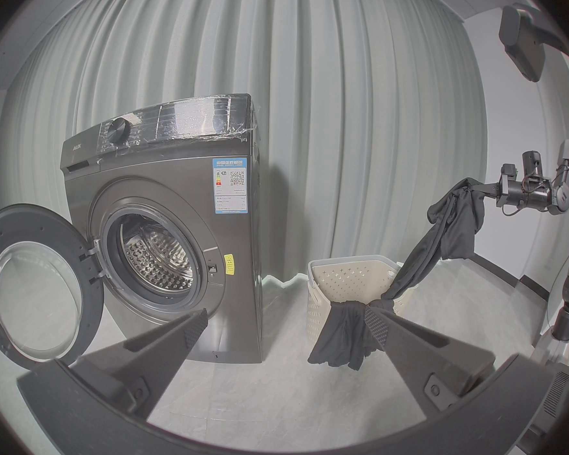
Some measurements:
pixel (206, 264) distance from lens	37.7 centimetres
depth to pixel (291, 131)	75.9 centimetres
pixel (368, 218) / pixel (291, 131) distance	70.8 centimetres
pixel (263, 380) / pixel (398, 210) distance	121.9 centimetres
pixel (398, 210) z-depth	101.6 centimetres
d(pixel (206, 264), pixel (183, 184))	19.3 centimetres
